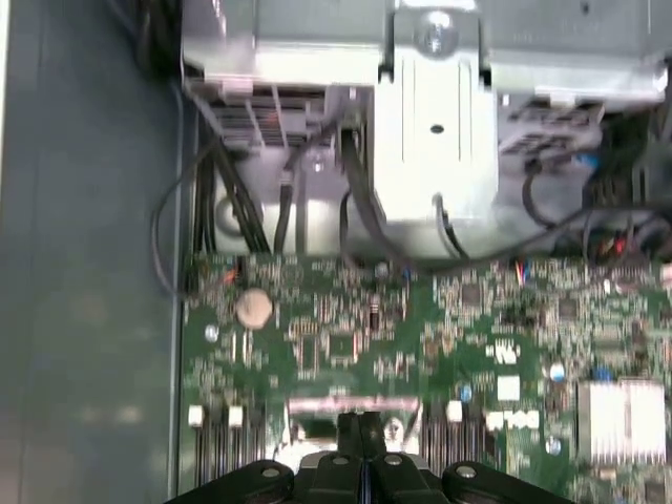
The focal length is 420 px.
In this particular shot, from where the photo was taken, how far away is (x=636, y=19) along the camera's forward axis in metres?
0.16

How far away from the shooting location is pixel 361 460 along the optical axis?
108 millimetres

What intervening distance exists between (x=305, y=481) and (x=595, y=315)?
21.5 cm

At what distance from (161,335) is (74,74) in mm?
124

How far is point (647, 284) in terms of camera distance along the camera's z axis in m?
0.24

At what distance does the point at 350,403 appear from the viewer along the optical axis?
0.761 feet

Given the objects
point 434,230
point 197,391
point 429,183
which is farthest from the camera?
point 434,230

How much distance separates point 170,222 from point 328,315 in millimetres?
98

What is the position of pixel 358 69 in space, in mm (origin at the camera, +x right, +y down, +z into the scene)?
(9, -71, 159)

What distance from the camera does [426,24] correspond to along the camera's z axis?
0.527ft

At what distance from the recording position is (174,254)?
0.22 m

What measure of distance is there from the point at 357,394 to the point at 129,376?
119 mm

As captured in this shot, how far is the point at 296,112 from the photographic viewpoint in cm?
19.2

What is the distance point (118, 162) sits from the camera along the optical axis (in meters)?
0.16

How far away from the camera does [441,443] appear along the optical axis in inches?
9.10

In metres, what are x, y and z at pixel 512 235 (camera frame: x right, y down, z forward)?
(0.110, -0.013, 0.255)

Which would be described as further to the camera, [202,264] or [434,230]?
[434,230]

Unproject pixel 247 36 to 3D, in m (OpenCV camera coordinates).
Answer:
(-0.033, -0.083, 0.155)

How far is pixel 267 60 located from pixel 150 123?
68 mm

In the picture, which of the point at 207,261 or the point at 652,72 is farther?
the point at 207,261

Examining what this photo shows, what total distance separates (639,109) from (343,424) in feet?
0.58

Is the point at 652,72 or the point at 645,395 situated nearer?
the point at 652,72

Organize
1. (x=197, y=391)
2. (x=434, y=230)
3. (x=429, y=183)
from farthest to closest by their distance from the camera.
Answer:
(x=434, y=230) → (x=197, y=391) → (x=429, y=183)
